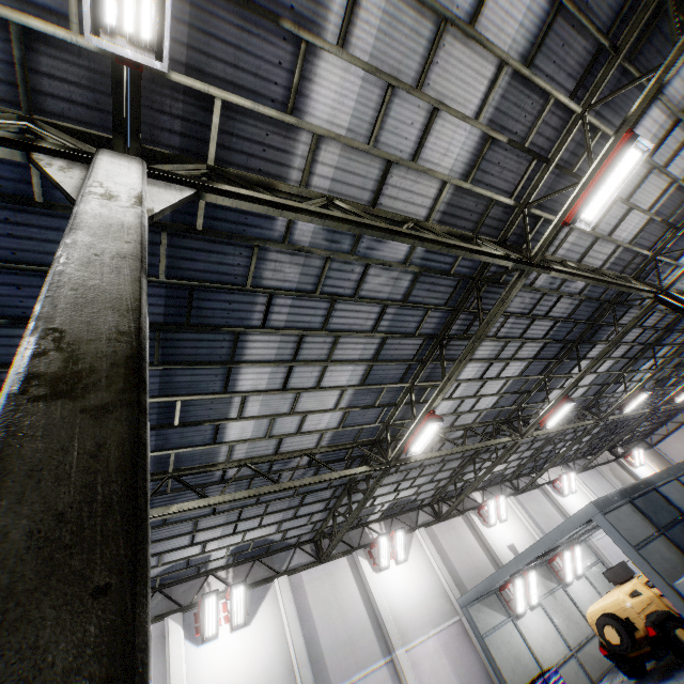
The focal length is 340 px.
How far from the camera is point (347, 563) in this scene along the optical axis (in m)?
16.0

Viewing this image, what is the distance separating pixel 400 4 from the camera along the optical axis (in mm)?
4621

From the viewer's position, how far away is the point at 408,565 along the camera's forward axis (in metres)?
16.9

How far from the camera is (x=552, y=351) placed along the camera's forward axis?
532 inches

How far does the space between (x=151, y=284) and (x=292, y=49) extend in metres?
4.02

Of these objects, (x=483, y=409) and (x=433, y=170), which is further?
(x=483, y=409)

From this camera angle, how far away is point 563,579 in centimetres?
1678

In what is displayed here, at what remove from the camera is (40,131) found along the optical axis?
3.84m

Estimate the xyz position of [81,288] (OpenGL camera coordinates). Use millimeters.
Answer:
(-1298, 269, -1706)

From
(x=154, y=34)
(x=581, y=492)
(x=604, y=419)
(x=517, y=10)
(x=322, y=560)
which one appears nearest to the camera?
(x=154, y=34)

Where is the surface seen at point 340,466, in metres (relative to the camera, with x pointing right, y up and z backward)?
(-0.06, -4.62, -12.69)

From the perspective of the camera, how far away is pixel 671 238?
1121 cm

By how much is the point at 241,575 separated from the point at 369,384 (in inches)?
422

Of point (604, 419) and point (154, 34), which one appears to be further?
point (604, 419)

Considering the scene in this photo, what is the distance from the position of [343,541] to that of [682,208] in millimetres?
18465

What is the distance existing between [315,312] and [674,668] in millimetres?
16061

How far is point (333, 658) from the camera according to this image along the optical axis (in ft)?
42.9

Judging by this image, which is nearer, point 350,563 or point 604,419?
point 350,563

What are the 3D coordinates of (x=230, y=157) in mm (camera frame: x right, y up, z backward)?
(-1626, 2685, -4980)

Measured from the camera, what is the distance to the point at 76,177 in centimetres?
315

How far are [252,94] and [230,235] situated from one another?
1.99 m

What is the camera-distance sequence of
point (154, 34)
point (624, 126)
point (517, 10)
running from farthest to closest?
point (624, 126)
point (517, 10)
point (154, 34)

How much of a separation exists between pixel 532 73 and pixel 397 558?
18.6 m
